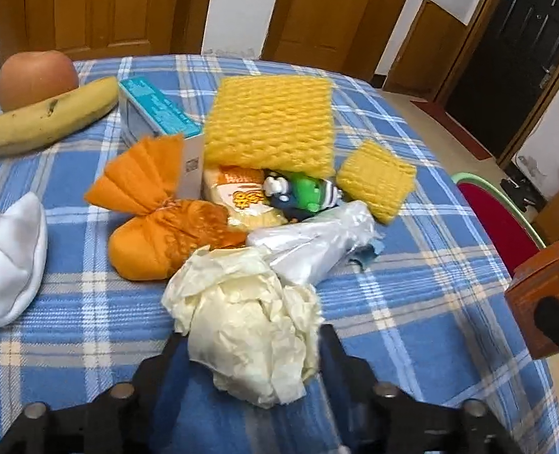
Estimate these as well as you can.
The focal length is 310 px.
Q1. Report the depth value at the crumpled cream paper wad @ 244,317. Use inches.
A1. It's about 3.9 inches away.

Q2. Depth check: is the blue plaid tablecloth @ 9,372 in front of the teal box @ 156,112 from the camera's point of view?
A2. Yep.

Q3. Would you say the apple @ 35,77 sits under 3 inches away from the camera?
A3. Nope.

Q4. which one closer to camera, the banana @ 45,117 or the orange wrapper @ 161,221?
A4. The orange wrapper, I think.

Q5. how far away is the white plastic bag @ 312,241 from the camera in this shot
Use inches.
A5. Roughly 5.8 inches from the viewpoint.

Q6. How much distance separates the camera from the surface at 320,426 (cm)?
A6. 12.0 centimetres from the camera.

